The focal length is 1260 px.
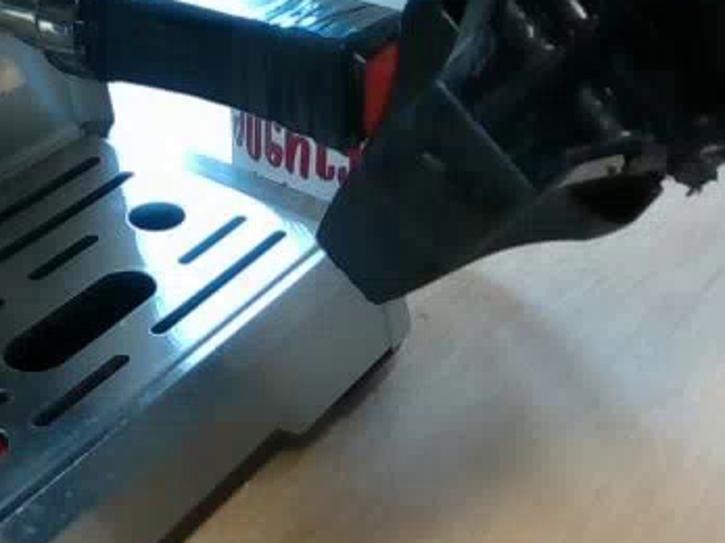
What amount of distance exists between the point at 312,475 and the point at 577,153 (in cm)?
20.1

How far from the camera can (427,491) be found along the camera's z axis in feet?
1.32

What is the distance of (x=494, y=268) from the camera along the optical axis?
0.51m

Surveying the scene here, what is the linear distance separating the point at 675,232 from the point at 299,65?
1.009ft

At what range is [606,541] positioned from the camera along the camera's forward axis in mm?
388

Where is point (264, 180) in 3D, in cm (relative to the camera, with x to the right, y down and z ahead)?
(-3.5, -3.2, 45.0)

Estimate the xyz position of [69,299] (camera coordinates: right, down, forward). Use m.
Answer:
(-0.088, 0.009, 0.382)

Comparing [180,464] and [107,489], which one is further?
[180,464]

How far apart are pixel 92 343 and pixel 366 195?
0.14 meters

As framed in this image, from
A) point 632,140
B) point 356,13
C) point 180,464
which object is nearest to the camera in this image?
point 632,140

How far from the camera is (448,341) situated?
0.47 metres

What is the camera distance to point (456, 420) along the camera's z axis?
0.43m

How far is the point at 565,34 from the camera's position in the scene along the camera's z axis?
8.94 inches

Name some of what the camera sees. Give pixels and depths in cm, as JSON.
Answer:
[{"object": "wooden table", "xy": [638, 464], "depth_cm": 41.8}]

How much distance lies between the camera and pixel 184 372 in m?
0.36

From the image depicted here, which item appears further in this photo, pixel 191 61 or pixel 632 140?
pixel 191 61

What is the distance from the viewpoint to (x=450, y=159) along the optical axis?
237 mm

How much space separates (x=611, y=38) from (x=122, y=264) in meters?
0.21
